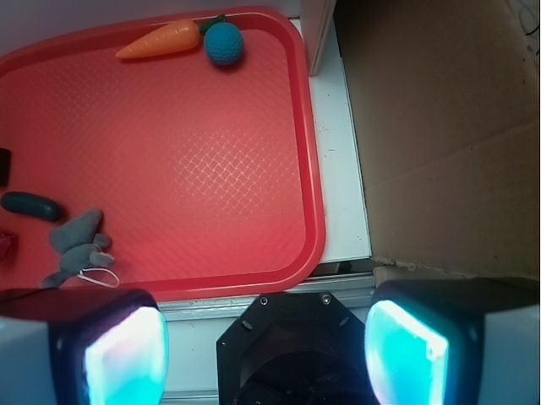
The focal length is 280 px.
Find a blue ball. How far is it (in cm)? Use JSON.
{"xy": [224, 43], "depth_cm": 27.4}
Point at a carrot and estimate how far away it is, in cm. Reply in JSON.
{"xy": [159, 40], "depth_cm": 28.8}
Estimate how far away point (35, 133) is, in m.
0.308
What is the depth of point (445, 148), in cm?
15.9
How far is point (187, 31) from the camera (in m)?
0.285
